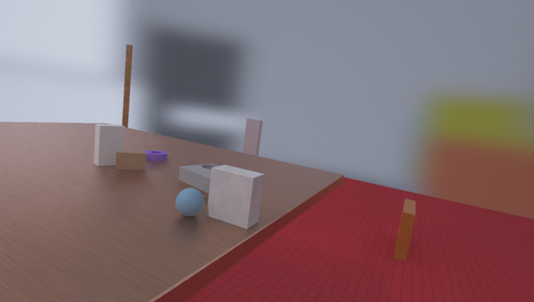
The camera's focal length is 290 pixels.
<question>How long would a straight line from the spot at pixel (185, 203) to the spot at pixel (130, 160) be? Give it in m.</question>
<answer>Roughly 0.323m</answer>
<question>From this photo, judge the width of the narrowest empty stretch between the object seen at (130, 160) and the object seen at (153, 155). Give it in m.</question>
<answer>Roughly 0.107m</answer>
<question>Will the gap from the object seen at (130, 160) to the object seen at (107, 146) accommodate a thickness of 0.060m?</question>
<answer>No</answer>
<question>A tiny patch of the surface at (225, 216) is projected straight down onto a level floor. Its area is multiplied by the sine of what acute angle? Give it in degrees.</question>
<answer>Roughly 0 degrees</answer>
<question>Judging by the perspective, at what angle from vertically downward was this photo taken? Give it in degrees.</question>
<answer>Roughly 82 degrees</answer>
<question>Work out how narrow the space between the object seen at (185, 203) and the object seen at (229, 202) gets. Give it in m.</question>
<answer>Roughly 0.006m</answer>
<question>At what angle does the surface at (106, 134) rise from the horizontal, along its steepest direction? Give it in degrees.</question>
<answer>Roughly 90 degrees</answer>
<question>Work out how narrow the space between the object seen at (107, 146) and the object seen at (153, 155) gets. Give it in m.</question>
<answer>Roughly 0.087m</answer>
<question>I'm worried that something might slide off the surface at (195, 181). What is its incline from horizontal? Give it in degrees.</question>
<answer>Roughly 90 degrees</answer>
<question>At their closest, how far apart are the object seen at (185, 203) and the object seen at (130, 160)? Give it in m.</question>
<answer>Roughly 0.276m</answer>
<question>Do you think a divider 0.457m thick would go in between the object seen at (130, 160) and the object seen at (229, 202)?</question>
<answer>No</answer>
